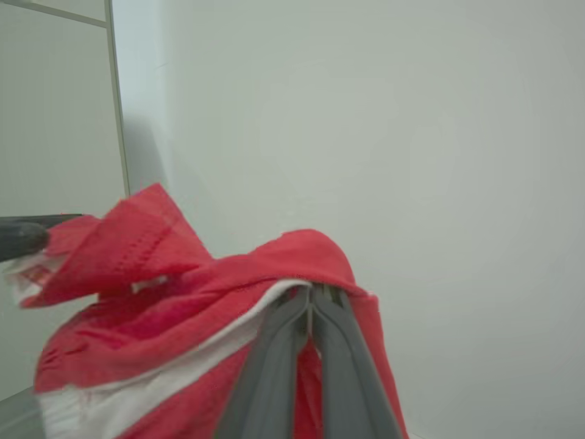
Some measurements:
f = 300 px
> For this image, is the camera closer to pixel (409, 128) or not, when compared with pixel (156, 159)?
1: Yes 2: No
1
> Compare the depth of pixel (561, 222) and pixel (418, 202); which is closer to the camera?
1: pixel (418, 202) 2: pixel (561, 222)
2
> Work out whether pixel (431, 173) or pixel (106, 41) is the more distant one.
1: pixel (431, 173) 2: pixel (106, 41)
2
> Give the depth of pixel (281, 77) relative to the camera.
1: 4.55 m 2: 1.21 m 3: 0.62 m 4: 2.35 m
3
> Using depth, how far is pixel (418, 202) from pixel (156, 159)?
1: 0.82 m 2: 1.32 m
1
